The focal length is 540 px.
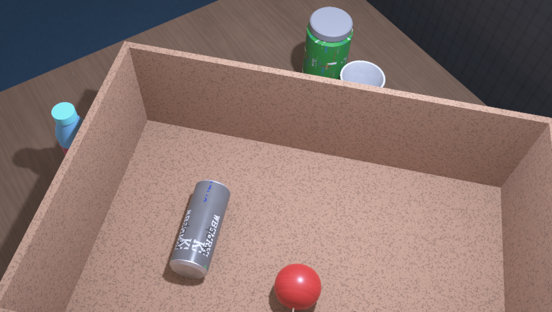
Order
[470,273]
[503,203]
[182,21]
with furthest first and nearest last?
[182,21], [503,203], [470,273]

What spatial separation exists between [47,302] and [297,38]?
2.060 ft

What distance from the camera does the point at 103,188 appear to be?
765mm

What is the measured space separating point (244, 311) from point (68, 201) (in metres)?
0.270

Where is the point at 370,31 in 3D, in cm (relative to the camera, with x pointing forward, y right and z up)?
(104.2, 18.1, 24.0)

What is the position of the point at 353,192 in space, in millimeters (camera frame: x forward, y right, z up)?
(835, 120, -57)

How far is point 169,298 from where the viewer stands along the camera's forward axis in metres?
0.732

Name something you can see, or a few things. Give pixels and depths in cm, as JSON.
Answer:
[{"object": "can", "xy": [200, 229], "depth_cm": 73.2}, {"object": "jar", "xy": [327, 42], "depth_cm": 83.5}]

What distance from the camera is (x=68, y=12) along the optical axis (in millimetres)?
1980

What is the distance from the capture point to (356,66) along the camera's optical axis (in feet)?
2.938

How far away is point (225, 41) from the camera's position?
101.1cm

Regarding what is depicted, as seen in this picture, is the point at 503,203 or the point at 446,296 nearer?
the point at 446,296

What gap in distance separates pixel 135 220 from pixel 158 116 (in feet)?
0.601

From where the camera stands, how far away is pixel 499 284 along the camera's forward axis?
0.761 metres

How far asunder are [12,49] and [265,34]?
123.3cm

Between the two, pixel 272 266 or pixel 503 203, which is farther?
pixel 503 203

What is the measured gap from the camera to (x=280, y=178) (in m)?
0.845

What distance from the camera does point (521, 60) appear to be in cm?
92.9
